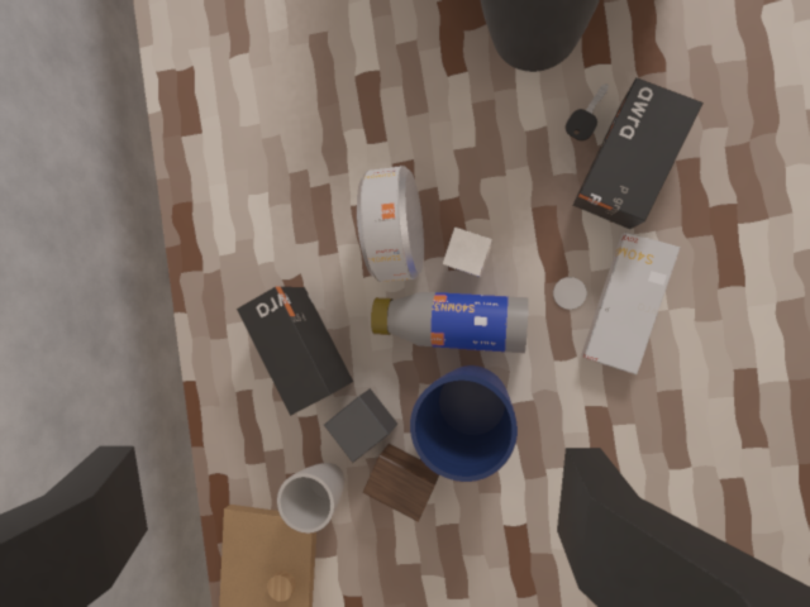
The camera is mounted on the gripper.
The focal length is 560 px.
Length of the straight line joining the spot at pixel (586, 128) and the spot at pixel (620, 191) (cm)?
8 centimeters

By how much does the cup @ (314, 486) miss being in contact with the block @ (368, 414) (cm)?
2 centimeters

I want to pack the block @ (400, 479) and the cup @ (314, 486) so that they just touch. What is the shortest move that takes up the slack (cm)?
2 centimeters

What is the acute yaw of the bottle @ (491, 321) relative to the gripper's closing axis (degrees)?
3°

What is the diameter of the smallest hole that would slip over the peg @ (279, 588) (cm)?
2 centimeters

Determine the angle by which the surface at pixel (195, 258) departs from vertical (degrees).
90°

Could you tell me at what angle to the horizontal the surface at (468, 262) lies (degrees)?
0°

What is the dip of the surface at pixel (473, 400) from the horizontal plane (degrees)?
0°

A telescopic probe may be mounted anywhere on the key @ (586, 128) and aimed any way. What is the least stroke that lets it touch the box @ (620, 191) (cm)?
1 centimeter

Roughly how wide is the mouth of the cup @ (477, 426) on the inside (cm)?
6 centimeters

